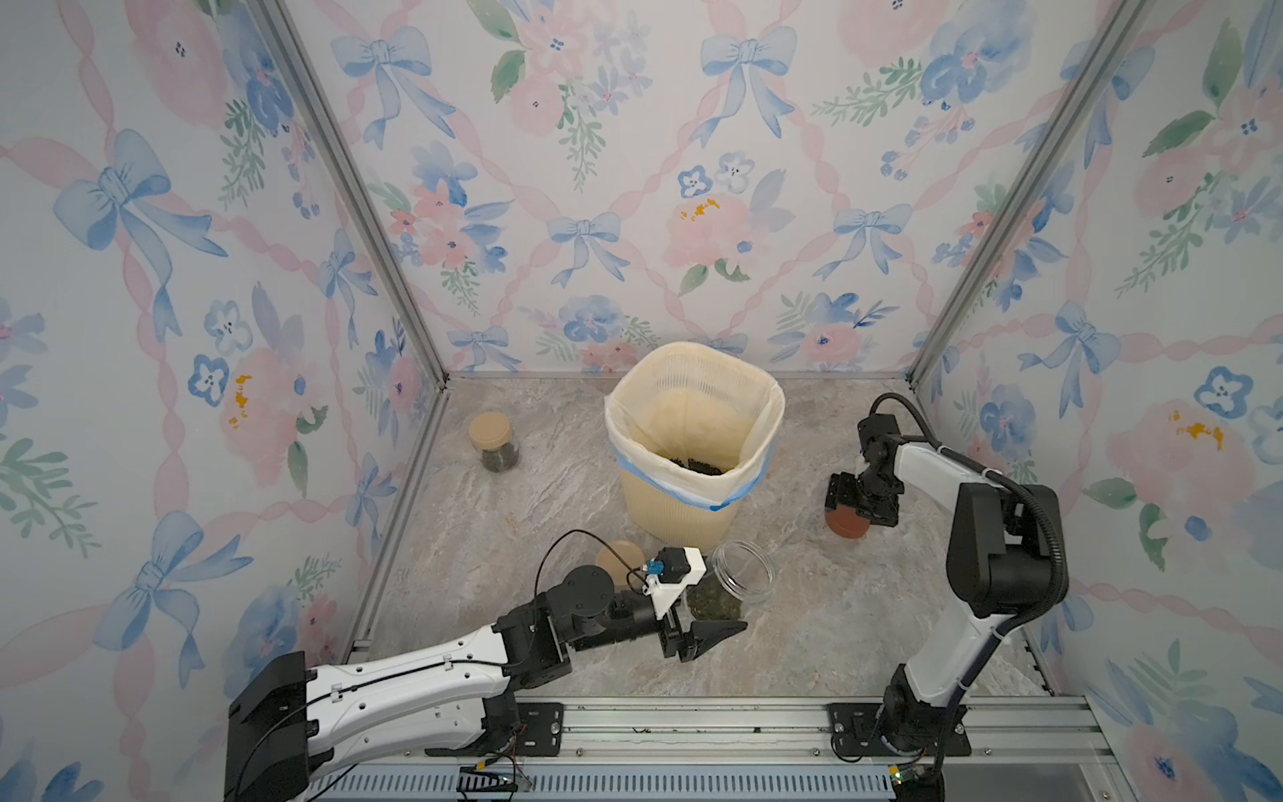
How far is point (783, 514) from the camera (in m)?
1.000
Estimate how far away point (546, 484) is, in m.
1.040
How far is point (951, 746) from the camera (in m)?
0.744
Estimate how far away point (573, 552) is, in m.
0.945
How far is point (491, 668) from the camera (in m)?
0.521
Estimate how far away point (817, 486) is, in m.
1.042
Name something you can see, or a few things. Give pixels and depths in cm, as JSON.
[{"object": "aluminium mounting rail", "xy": [738, 742], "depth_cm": 74.9}, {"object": "translucent bin liner blue band", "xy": [695, 430], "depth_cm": 99.7}]
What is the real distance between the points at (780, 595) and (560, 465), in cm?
51.1
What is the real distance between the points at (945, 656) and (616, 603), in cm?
39.8
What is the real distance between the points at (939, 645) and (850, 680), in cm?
24.9
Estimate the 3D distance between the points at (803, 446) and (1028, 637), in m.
0.518
